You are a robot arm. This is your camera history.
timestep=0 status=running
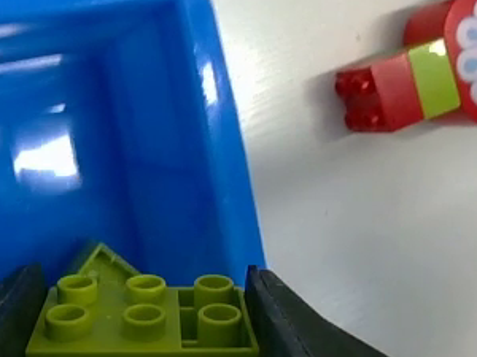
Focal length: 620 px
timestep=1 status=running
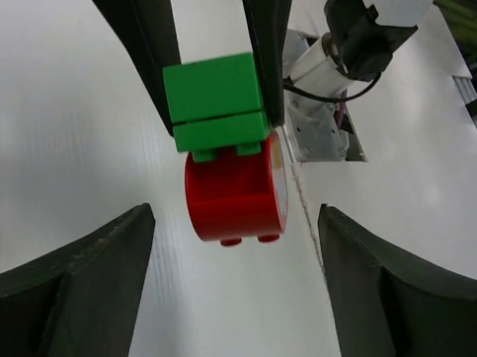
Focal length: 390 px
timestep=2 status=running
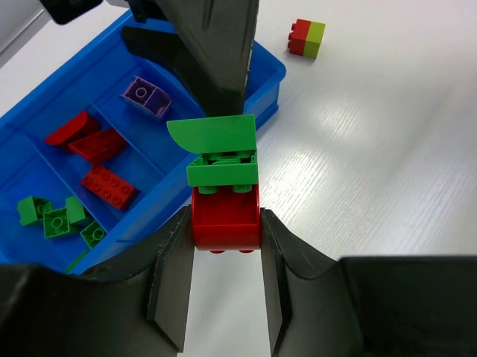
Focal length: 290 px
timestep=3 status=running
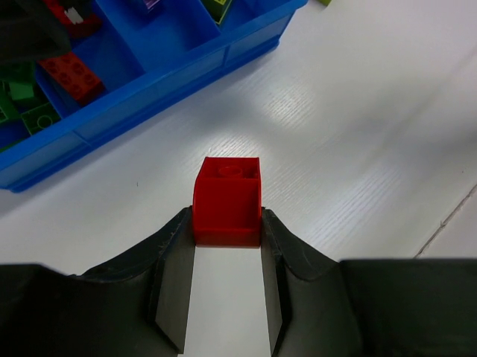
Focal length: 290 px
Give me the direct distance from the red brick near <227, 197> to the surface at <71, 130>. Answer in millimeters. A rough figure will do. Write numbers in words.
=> One hundred sixty-two millimetres
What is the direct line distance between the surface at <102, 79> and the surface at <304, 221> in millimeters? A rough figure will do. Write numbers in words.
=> Two hundred seventy-four millimetres
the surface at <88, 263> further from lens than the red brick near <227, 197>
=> Yes
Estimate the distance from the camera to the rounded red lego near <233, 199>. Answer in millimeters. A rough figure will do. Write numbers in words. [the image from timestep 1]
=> One hundred forty millimetres
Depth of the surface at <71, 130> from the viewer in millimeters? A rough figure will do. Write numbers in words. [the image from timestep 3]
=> Two hundred twenty-eight millimetres
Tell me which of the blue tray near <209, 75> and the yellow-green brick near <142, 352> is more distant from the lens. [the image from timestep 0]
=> The blue tray
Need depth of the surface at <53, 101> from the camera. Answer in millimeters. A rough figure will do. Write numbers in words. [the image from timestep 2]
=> Three hundred forty-one millimetres
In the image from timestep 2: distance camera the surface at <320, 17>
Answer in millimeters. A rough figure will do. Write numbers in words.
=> Four hundred eighteen millimetres
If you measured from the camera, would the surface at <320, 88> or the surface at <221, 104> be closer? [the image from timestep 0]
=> The surface at <221, 104>
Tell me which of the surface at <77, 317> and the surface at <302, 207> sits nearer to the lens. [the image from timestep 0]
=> The surface at <77, 317>
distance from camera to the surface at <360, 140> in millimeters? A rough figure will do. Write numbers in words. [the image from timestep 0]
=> Three hundred thirteen millimetres
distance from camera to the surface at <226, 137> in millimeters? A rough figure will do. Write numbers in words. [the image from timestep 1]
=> One hundred thirty-six millimetres
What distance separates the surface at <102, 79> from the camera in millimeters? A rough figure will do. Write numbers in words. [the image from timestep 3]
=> Three hundred twelve millimetres
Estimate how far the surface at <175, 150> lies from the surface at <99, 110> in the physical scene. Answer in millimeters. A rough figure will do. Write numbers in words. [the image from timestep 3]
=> One hundred one millimetres
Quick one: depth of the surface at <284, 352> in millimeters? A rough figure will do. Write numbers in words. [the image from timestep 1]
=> Three hundred fifty-one millimetres
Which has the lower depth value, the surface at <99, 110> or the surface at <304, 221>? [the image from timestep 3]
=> The surface at <99, 110>
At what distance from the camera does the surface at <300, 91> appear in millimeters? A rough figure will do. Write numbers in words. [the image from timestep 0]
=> Two hundred ninety-seven millimetres
